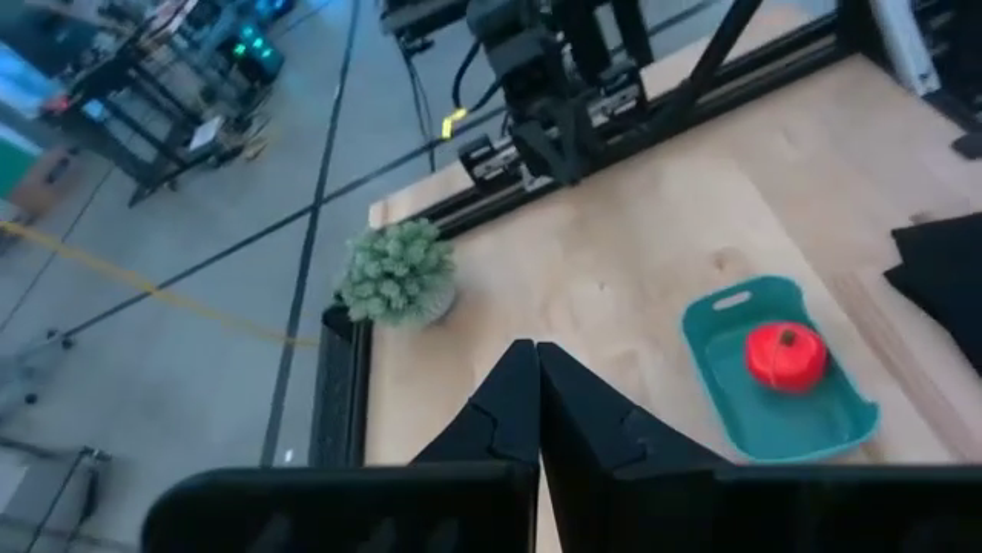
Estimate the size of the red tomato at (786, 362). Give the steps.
Physical span ≈ 5.4 cm
Endpoints: (786, 323), (786, 390)
Span in pixels = 390 − 323 = 67 px
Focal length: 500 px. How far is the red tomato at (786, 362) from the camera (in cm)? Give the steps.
Depth = focal length × physical span / span in pixels = 500 × 5.4 / 67 = 40.3 cm
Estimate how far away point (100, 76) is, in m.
3.563
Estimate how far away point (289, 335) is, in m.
2.340
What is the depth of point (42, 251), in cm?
505.9
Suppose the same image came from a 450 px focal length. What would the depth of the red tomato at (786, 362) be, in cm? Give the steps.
Depth = focal length × physical span / span in pixels = 450 × 5.4 / 67 = 36.3 cm
